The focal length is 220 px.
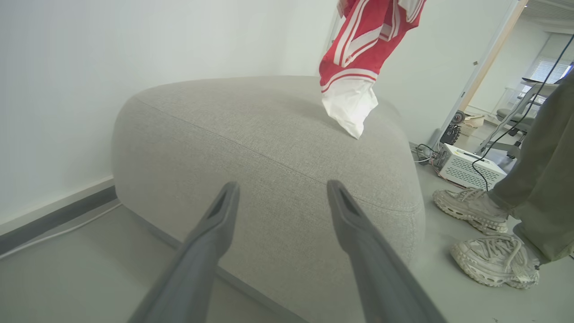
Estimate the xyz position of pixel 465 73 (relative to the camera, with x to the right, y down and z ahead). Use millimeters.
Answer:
(969, -532, 1162)

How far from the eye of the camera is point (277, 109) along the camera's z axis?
39.9 centimetres

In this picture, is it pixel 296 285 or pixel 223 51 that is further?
pixel 223 51

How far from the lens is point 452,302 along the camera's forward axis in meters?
0.54

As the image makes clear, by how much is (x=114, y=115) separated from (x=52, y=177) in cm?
18.8

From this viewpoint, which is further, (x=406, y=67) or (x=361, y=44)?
(x=406, y=67)

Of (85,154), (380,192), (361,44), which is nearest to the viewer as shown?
(380,192)

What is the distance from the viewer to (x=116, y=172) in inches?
15.82

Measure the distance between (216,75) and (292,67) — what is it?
567 mm

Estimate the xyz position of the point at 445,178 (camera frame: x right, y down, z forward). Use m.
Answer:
(0.852, 0.047, 1.170)

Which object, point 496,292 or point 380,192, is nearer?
point 380,192

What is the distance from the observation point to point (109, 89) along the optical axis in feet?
1.54

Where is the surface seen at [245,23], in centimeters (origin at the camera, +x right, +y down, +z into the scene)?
(-14.7, -50.5, 74.0)

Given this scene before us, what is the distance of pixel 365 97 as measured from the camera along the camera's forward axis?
35.5cm

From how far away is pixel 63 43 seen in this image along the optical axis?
35.9cm

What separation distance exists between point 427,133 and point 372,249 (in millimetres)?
1551

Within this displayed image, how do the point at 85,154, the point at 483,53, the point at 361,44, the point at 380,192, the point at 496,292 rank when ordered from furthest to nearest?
the point at 483,53, the point at 496,292, the point at 85,154, the point at 361,44, the point at 380,192

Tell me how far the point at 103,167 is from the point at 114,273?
27.6cm

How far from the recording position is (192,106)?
354mm

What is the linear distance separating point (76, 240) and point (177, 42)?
53.2 cm

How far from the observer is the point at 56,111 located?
398mm

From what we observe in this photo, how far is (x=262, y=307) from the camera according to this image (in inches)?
17.87

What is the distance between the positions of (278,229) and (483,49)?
1.48 metres
